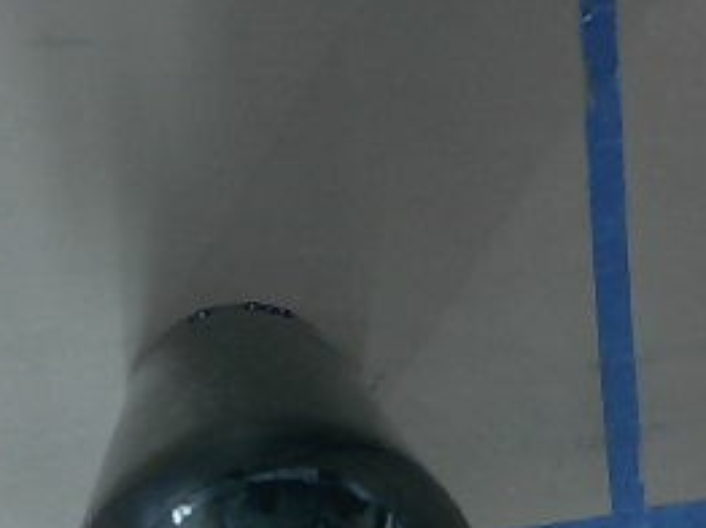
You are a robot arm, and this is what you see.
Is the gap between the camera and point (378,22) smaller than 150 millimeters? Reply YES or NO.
NO
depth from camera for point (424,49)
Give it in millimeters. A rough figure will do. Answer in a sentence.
Looking through the camera, point (424,49) is about 343 millimeters away.
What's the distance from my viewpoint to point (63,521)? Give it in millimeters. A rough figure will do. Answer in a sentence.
Looking through the camera, point (63,521) is about 347 millimeters away.
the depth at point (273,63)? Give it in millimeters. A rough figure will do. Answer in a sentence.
The camera's distance to point (273,63) comes out to 338 millimeters.
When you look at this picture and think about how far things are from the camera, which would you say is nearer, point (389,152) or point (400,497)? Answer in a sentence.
Between point (389,152) and point (400,497), the one closer to the camera is point (400,497).
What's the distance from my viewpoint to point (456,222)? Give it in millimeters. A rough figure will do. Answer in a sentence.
Seen from the camera, point (456,222) lies at a depth of 350 millimeters.
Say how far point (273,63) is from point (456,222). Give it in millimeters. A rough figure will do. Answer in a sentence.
Point (273,63) and point (456,222) sit about 67 millimeters from each other.
